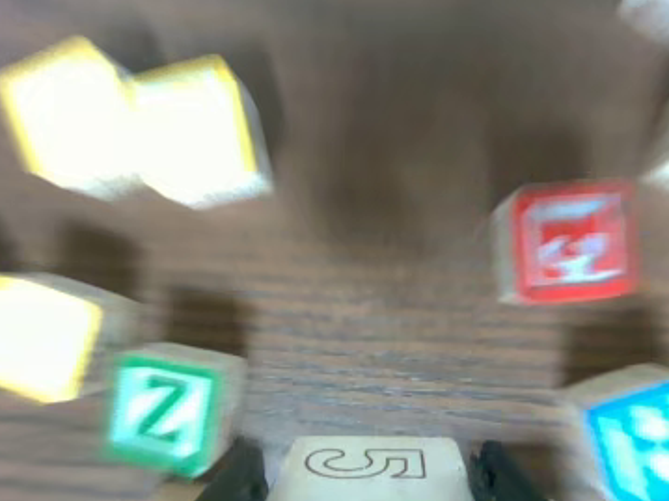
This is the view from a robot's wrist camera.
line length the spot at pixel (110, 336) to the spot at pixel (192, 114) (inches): 2.8
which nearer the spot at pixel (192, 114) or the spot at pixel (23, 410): spot at pixel (192, 114)
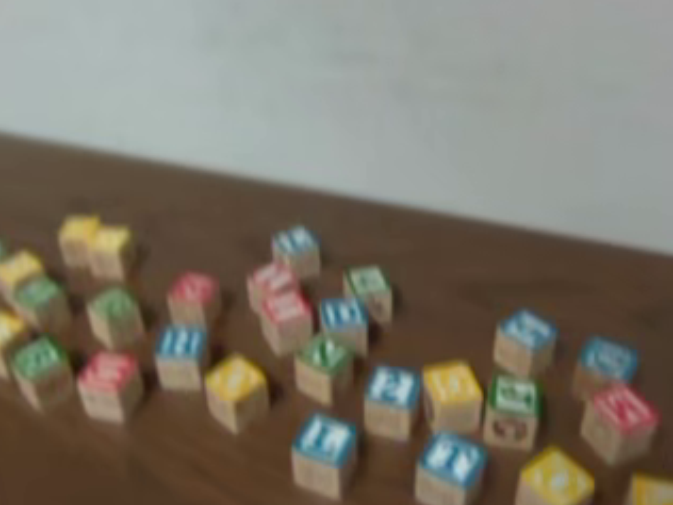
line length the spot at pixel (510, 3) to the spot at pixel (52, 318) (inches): 16.8
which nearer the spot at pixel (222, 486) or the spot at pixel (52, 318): spot at pixel (222, 486)
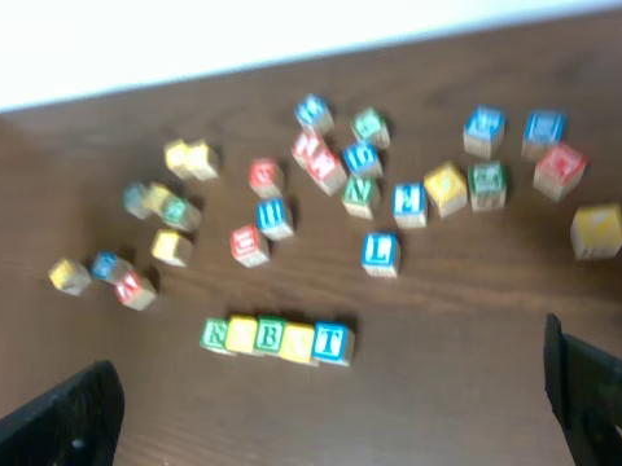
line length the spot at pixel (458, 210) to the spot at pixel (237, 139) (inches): 12.3
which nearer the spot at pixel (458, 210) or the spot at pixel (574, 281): spot at pixel (574, 281)
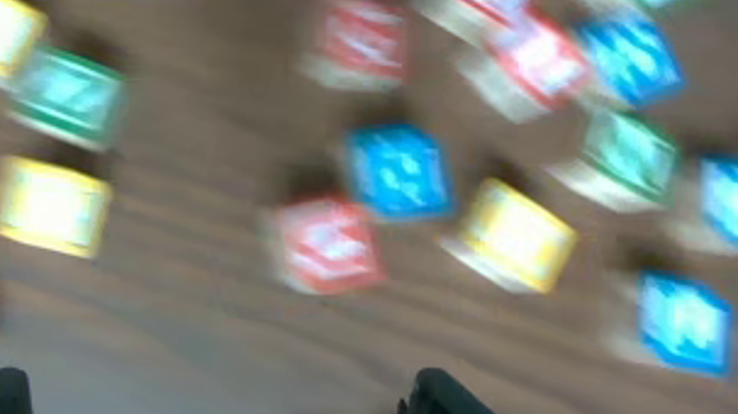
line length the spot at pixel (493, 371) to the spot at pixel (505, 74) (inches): 5.0
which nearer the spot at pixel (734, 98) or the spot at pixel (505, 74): spot at pixel (505, 74)
